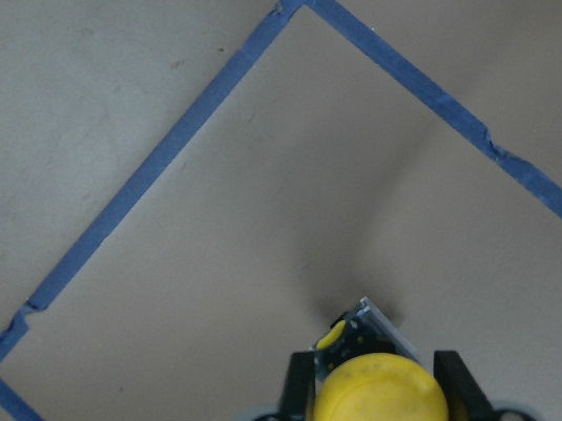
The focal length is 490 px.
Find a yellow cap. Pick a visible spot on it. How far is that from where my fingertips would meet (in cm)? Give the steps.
Where the fingertips would meet: at (374, 381), depth ≈ 16.0 cm
Yellow cap: at (381, 407), depth ≈ 13.7 cm
Forward = object depth - fingertip depth = 13.7 - 16.0 = -2.3 cm
Right of the fingertips ≈ 0.0 cm
Down from the fingertips ≈ -0.1 cm
Distance = √(forward² + right² + down²) = √((-2.3)² + 0.0² + (-0.1)²) = 2.3 cm
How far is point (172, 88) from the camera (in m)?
0.227
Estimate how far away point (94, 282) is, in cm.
23.0
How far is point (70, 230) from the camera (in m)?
0.231
